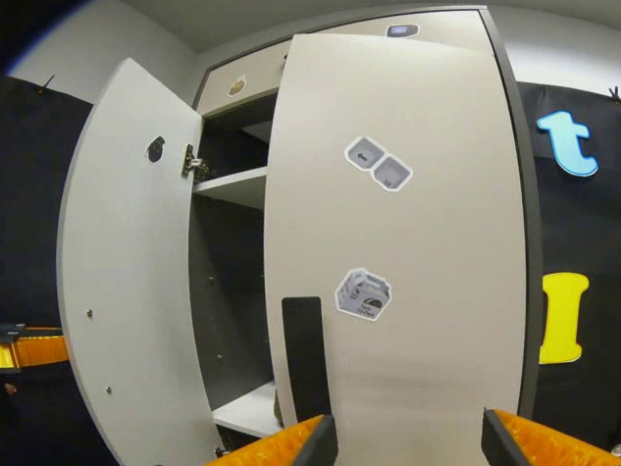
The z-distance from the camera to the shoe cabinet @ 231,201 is 24.7 in.
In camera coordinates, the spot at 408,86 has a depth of 13.2 in.
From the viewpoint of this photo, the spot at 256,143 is 28.2 in away.
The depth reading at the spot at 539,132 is 30.9 in.
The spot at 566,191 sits 28.0 in from the camera.
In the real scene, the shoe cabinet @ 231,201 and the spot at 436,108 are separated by 17.2 in, point to point.
